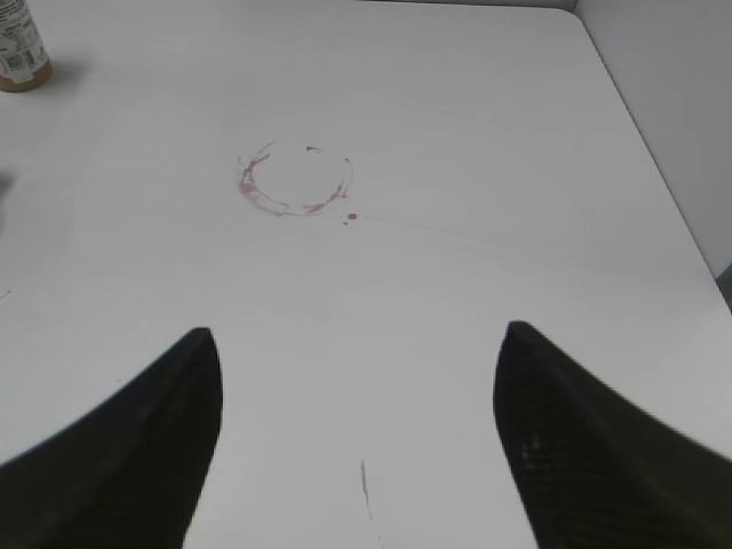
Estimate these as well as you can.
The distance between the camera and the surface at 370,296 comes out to 385 mm.
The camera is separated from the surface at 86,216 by 411 mm.
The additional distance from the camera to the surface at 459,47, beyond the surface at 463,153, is 103 mm.
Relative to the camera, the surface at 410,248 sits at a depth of 414 mm.
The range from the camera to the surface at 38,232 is 399 mm.
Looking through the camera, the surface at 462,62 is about 572 mm away.
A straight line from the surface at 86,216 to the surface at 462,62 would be 380 mm long.
